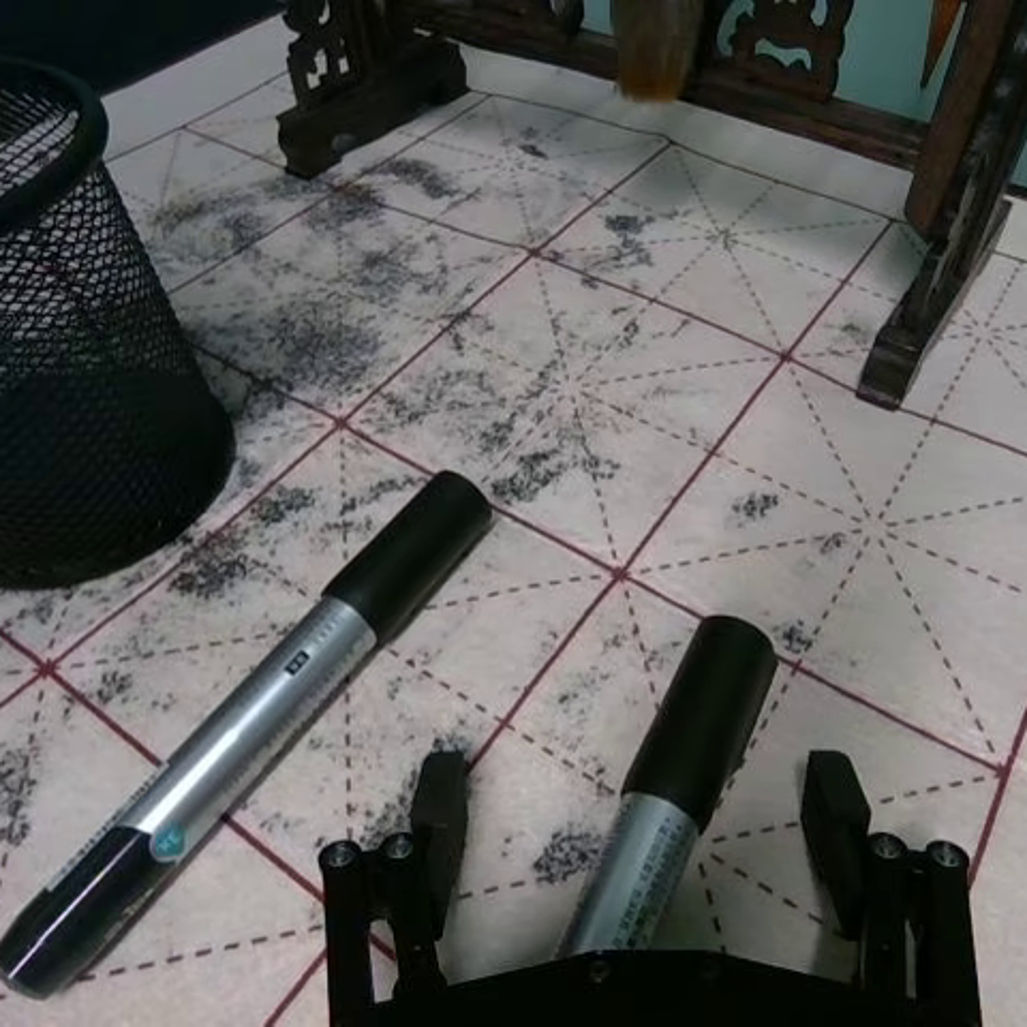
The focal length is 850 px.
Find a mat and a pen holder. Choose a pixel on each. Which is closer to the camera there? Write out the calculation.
Mat: at (880, 493), depth: about 23.6 cm
Pen holder: at (46, 322), depth: about 17.5 cm
Compare the depths: 17.5 < 23.6
Closer to the camera: pen holder
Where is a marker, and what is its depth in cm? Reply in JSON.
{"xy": [698, 694], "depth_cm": 17.9}
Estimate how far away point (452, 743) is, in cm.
19.1
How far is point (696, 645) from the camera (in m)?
0.189
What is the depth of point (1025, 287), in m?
0.295
